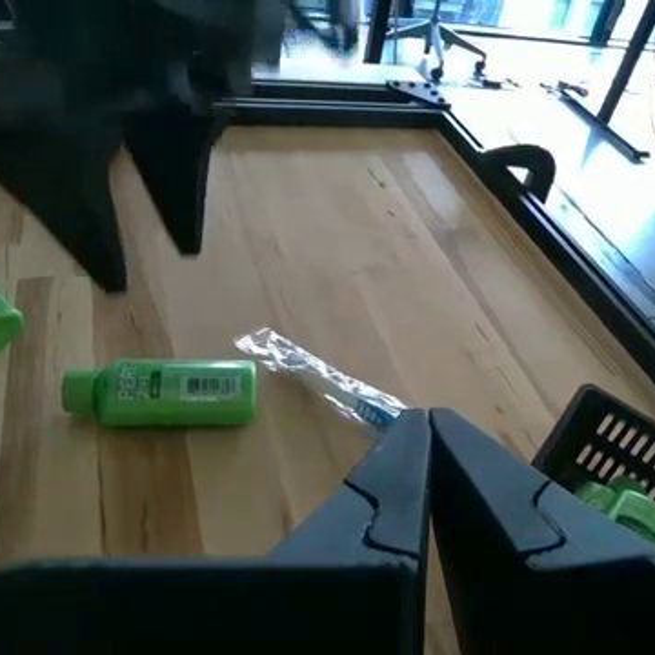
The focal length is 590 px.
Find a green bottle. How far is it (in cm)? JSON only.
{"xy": [142, 392], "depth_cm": 30.2}
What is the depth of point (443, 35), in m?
3.452
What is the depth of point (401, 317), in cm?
42.1
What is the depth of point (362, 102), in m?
0.640
